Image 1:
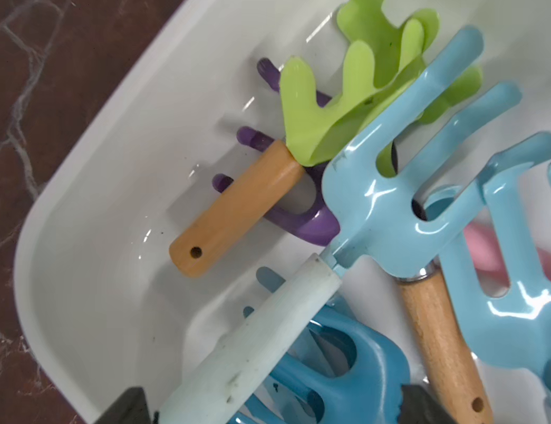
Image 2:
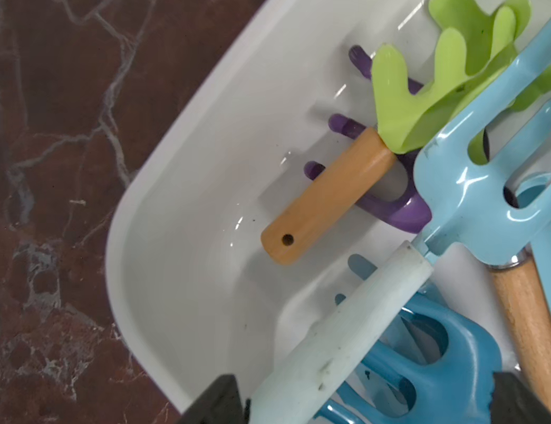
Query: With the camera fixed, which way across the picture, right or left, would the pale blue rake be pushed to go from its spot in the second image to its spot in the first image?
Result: Left
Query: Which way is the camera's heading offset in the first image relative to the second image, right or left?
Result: Right
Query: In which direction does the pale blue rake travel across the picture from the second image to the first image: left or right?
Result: Left
